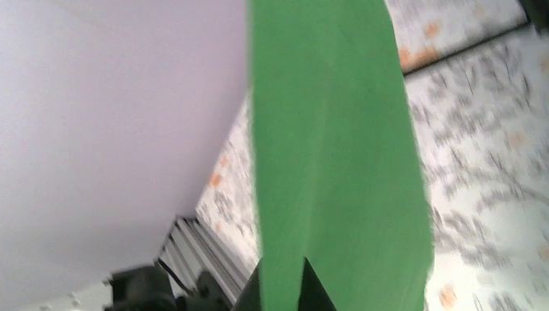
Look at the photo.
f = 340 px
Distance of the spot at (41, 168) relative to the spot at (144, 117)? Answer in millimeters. 194 millimetres.
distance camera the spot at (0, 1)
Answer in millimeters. 533 millimetres.
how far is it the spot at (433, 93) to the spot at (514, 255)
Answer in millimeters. 170 millimetres.
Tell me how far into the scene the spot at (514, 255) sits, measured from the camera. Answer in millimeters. 238 millimetres.
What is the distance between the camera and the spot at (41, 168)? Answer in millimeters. 602 millimetres.
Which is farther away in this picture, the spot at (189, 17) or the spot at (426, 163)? The spot at (189, 17).
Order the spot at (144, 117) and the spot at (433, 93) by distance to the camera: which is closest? The spot at (433, 93).
